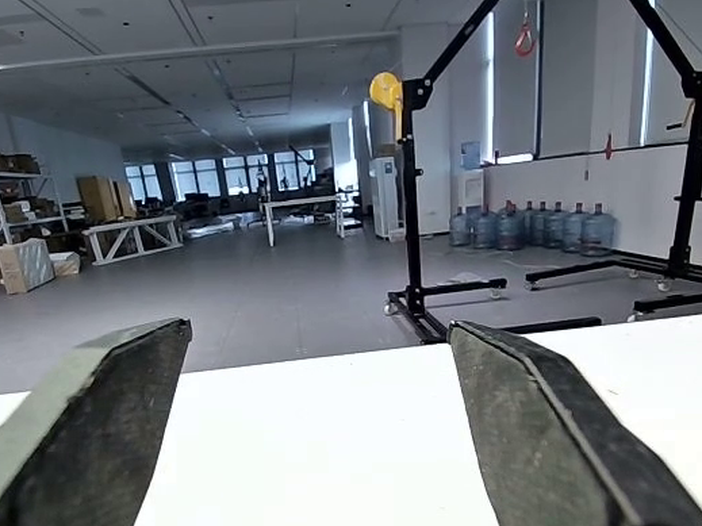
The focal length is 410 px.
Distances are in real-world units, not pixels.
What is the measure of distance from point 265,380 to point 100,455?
0.36 meters

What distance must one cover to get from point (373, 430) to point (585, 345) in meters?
0.25

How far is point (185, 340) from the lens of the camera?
9.2 cm

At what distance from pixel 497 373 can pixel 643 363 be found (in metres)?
0.38

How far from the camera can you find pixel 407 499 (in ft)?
0.77

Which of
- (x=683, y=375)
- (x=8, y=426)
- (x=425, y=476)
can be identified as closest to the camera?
(x=8, y=426)

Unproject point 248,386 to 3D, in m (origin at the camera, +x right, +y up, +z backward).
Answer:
(-0.102, -0.122, -0.391)

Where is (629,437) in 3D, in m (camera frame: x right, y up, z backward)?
(0.037, -0.024, -0.056)

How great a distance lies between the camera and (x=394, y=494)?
0.24 meters

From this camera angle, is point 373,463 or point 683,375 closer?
point 373,463

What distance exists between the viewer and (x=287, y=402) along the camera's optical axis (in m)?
0.36

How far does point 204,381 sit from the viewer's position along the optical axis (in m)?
0.41

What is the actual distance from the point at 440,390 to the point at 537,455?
1.015ft

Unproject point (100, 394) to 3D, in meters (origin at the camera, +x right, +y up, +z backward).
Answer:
(-0.039, -0.020, -0.060)

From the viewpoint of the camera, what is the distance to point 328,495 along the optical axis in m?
0.24

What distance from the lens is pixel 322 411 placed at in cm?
33.6

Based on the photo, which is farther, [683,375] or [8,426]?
[683,375]

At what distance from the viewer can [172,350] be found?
8.4 cm

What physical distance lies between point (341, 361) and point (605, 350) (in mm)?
256

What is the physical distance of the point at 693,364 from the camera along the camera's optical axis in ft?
1.19

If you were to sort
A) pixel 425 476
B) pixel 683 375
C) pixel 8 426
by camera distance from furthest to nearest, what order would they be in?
pixel 683 375
pixel 425 476
pixel 8 426

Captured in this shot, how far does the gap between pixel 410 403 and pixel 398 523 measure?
12.3 centimetres
